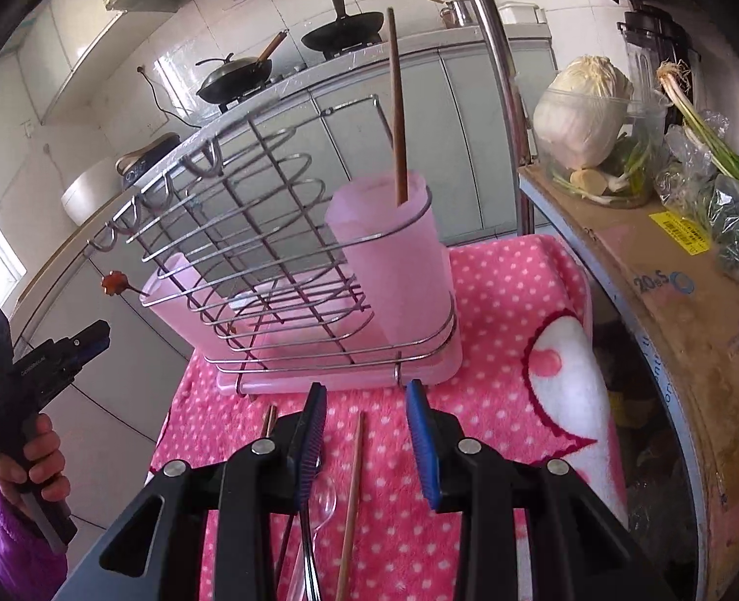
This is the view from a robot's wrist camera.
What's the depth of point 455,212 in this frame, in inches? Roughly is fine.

about 40 inches

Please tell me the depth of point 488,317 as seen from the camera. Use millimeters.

about 277 millimeters

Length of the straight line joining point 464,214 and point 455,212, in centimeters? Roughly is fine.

about 4 centimeters

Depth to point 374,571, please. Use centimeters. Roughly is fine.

about 16 centimeters

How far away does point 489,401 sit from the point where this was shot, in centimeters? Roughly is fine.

about 22 centimeters

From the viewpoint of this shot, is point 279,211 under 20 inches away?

nope

